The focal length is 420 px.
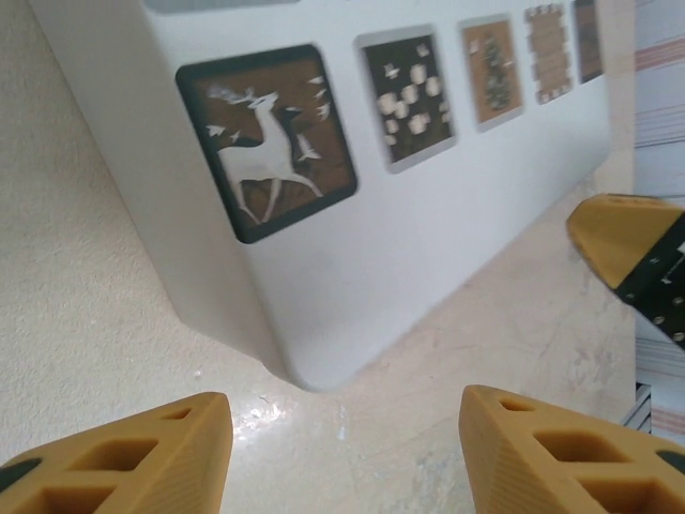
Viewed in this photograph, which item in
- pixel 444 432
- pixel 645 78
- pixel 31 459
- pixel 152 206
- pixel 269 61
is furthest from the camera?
pixel 645 78

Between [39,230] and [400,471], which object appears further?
[400,471]

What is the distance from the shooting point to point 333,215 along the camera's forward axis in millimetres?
109

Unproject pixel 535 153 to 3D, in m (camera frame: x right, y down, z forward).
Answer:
(0.085, -0.045, 0.180)

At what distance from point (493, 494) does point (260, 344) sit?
6.1 centimetres

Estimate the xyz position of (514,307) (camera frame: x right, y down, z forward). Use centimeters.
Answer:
(14.6, 4.2, 34.8)

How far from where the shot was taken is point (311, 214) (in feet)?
0.344

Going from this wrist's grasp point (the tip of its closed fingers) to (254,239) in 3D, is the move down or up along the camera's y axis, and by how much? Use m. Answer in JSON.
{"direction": "up", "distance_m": 0.039}

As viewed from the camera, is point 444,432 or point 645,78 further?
point 645,78

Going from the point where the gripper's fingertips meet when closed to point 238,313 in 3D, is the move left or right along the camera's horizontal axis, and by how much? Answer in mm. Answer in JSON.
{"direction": "left", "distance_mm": 28}

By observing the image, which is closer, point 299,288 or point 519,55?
point 299,288

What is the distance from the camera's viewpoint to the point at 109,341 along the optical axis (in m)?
0.152

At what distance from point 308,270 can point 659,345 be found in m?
0.712

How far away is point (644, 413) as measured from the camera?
62.2 cm

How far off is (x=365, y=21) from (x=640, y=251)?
221mm

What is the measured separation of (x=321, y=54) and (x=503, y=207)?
98 mm

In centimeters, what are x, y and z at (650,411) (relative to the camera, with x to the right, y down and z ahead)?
(47.6, 23.7, 63.5)

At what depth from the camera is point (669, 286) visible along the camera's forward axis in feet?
0.740

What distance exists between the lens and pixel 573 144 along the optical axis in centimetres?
20.5

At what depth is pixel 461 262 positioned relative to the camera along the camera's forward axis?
14.9cm

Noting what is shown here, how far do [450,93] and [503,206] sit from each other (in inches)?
2.04

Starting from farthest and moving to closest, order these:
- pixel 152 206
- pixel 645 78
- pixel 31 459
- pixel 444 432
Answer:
1. pixel 645 78
2. pixel 444 432
3. pixel 152 206
4. pixel 31 459

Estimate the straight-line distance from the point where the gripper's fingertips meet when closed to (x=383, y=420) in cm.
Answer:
16.9

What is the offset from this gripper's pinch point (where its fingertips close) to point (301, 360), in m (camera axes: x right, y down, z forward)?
(-0.011, -0.009, 0.012)

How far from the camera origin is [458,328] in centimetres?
29.6

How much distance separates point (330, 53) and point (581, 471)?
10.1cm

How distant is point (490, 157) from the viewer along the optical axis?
15.8cm
